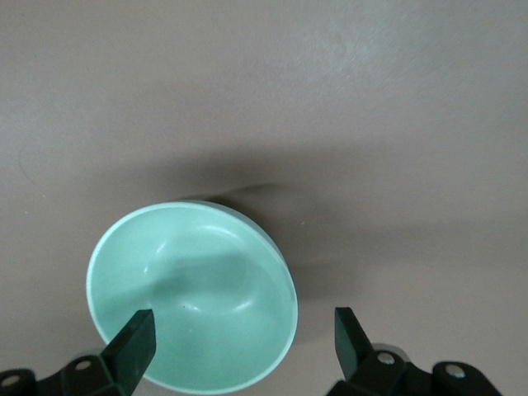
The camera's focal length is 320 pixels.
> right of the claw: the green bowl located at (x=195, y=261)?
Nope.
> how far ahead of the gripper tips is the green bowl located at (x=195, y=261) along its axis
7.5 cm ahead.
